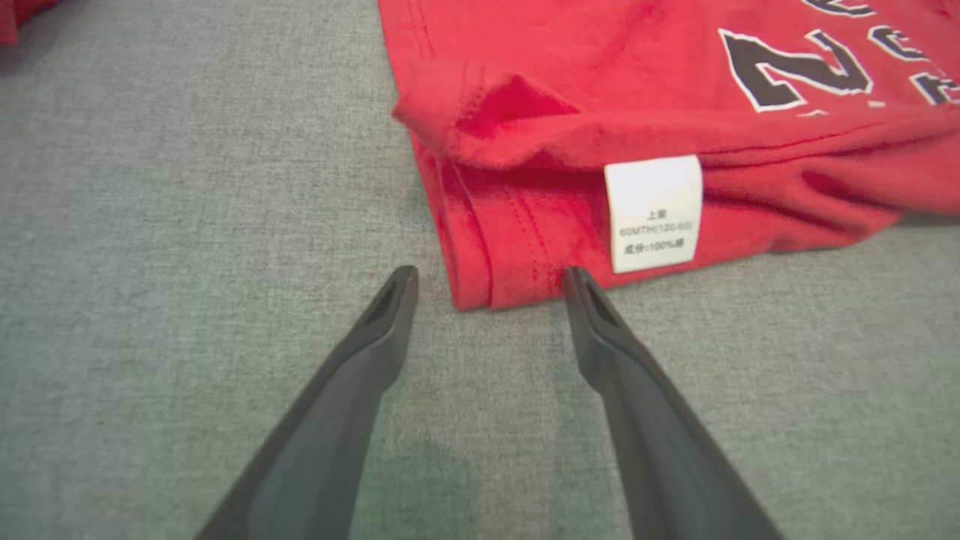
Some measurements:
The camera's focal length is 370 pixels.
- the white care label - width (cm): 2.7
